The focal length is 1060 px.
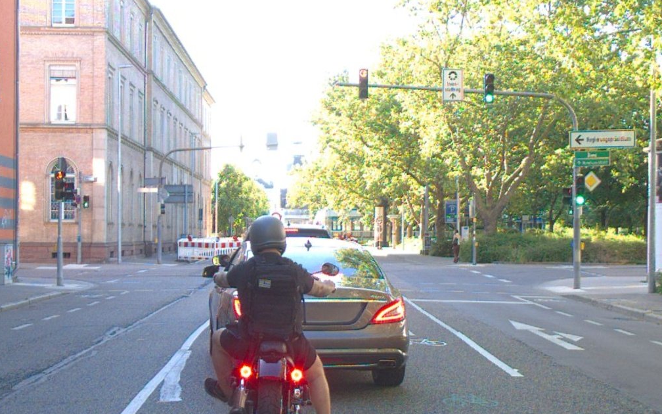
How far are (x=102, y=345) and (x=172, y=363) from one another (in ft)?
8.18

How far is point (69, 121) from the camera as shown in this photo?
48.4 metres

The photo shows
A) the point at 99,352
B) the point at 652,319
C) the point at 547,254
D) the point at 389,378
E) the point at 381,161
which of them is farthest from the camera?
the point at 381,161

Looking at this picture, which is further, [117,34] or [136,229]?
[136,229]

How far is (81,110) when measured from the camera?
48.1 metres

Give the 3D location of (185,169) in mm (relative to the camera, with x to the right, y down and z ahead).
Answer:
(-10633, -2638, 77538)

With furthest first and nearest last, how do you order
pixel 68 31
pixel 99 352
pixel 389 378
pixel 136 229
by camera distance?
1. pixel 136 229
2. pixel 68 31
3. pixel 99 352
4. pixel 389 378

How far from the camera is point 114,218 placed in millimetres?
50745

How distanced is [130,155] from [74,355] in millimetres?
42468

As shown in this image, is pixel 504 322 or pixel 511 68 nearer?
pixel 504 322

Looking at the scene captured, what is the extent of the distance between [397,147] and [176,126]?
50.8 feet

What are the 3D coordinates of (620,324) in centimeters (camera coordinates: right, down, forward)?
(512, 199, 1880)

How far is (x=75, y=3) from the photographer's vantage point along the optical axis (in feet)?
159

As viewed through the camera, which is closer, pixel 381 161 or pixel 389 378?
pixel 389 378

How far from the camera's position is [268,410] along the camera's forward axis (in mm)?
6731

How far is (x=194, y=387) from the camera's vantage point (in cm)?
1059

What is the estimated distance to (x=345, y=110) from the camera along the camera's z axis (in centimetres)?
7605

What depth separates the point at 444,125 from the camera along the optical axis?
182ft

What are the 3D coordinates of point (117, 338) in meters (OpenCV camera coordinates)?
(-3.16, 1.86, 15.61)

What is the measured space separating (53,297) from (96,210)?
74.5 feet

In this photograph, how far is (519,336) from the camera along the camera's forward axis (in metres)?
16.0

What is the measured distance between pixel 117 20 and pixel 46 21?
155 inches

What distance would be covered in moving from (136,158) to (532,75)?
21326 mm
